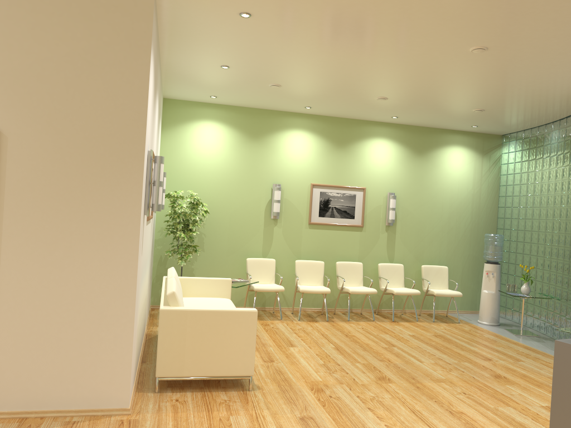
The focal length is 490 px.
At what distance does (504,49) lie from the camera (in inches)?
188

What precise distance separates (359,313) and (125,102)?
591cm

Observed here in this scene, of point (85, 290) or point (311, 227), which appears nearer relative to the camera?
point (85, 290)

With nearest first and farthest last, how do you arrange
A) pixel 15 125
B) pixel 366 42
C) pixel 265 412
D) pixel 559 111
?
pixel 15 125 < pixel 265 412 < pixel 366 42 < pixel 559 111

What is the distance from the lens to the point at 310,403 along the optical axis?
14.2 feet

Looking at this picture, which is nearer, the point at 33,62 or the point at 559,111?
the point at 33,62

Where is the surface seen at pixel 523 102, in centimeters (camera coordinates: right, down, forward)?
(324, -152, 672)

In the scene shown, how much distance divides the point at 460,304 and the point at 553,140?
3.26m

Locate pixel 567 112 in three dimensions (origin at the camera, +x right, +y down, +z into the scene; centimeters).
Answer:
(407, -147, 713)

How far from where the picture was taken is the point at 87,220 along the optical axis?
3770 mm

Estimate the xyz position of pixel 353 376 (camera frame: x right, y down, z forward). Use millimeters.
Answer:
(701, 1681, 5115)

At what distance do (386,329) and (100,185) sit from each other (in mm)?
5059

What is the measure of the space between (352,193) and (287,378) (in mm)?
4331

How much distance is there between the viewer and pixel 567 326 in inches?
276

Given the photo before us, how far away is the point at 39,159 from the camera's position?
369 centimetres

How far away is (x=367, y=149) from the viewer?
8.65 meters

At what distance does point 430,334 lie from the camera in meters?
7.24

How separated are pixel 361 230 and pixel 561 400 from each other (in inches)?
243

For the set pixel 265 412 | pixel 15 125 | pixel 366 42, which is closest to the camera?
pixel 15 125

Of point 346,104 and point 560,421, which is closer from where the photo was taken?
point 560,421

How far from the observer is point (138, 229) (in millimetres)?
3855

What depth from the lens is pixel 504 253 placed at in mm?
8967

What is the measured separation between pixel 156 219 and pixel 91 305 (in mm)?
4154
